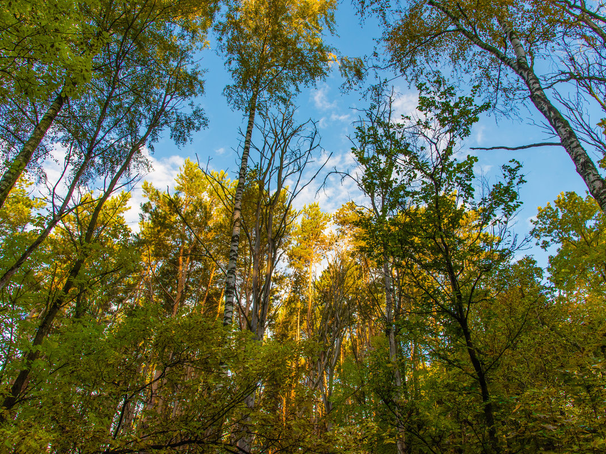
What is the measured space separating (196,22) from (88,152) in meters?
5.57

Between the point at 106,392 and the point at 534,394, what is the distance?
3834 mm

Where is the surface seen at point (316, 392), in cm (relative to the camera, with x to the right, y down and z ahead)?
(16, 183, 287)

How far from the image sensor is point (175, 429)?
6.80ft

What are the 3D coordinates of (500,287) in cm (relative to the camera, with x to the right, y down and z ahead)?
(276, 84, 352)

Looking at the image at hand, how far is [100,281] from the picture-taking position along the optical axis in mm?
4955

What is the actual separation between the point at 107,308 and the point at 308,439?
12072 millimetres

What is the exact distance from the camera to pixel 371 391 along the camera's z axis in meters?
4.42

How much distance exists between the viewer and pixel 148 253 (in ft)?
32.1

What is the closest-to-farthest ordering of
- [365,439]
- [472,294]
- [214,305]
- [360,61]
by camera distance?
1. [365,439]
2. [472,294]
3. [360,61]
4. [214,305]

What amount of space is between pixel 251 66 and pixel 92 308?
8.78 metres

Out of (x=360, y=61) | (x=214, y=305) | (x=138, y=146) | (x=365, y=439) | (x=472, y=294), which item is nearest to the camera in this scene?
(x=365, y=439)

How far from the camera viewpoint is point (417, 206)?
3662 mm

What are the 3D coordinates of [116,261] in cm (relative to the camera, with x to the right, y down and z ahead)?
(-341, 64, 494)

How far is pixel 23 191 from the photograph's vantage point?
9.38 metres

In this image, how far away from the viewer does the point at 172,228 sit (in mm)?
10300

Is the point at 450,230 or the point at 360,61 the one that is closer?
the point at 450,230

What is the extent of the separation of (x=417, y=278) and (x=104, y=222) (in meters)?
8.35

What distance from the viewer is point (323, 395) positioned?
691 centimetres

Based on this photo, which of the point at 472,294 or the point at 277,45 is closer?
the point at 472,294

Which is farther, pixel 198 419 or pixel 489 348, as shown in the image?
pixel 489 348

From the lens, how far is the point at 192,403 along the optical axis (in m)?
2.30

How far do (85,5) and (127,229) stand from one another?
4758 mm
